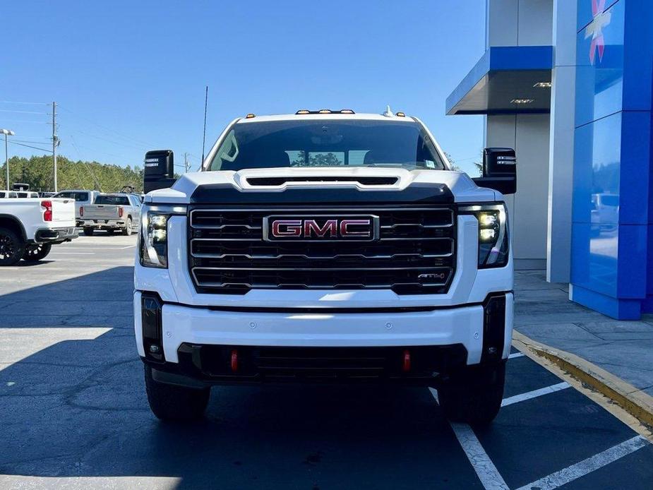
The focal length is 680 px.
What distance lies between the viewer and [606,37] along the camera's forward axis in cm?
914

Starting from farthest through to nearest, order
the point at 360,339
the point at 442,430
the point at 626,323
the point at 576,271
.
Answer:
the point at 576,271
the point at 626,323
the point at 442,430
the point at 360,339

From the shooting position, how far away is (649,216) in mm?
8852

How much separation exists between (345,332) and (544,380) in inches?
119

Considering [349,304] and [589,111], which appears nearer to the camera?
[349,304]

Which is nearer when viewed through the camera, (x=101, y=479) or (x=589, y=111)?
(x=101, y=479)

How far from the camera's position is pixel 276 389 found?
18.1 feet

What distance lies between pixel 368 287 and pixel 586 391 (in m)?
2.84

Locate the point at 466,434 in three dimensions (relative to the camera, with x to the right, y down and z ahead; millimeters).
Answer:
(910, 1233, 4438)

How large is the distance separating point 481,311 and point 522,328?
4.72m

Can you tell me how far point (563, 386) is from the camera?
5.74 m

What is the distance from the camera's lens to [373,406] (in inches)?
200

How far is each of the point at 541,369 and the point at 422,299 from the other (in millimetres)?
3147

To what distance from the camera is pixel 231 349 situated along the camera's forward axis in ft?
12.1

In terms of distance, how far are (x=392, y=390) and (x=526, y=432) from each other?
1.30m

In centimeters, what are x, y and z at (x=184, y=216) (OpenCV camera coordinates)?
(-79, -16, 381)

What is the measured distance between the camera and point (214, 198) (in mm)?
3793

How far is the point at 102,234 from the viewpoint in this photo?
103ft

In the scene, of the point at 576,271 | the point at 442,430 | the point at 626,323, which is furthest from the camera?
the point at 576,271

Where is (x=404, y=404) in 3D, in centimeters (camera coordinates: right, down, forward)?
(59, 121, 516)

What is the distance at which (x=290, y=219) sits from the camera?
12.3 feet

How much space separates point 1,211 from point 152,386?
12.6m

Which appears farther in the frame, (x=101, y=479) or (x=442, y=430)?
(x=442, y=430)
